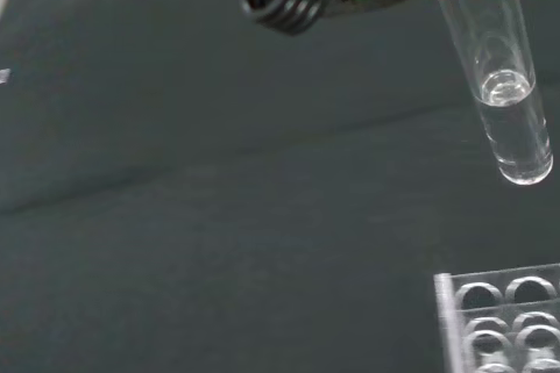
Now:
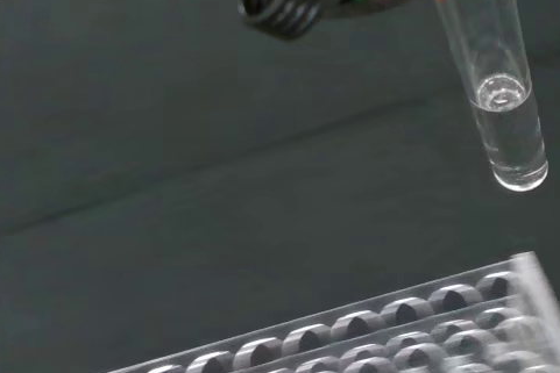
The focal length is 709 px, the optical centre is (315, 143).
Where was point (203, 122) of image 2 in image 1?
[534, 37]
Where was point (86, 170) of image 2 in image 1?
[410, 78]
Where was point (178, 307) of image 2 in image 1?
[528, 221]
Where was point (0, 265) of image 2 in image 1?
[334, 162]
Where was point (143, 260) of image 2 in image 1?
[483, 171]
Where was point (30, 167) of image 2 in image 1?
[352, 73]
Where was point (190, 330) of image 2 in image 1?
[545, 246]
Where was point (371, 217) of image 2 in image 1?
out of view
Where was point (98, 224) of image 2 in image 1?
[429, 132]
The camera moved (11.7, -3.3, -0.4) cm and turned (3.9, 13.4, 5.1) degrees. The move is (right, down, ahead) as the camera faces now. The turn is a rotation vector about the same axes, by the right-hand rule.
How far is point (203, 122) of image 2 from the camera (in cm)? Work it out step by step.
In image 1: (534, 37)
Lens distortion: small
Without the rotation = (534, 37) rotated by (-3.9, -13.4, -5.1) degrees = (353, 78)
Parallax in x = 353 - 203 = 150 px
Pixels from centre = 353 - 315 = 38 px
Depth = (focal length * move right - pixels from centre * move ahead) / parallax = (709 * 11.7 - 38 * (-0.4)) / 150 = (8295.3 - (-15.2)) / 150 = 8310.5 / 150 = 55.4 cm
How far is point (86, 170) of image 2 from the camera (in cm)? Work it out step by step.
In image 1: (410, 78)
Lens distortion: small
Without the rotation = (410, 78) rotated by (-3.9, -13.4, -5.1) degrees = (240, 126)
Parallax in x = 240 - 86 = 154 px
Pixels from centre = 240 - 315 = -75 px
Depth = (focal length * move right - pixels from centre * move ahead) / parallax = (709 * 11.7 - (-75) * (-0.4)) / 154 = (8295.3 - 30) / 154 = 8265.3 / 154 = 53.7 cm
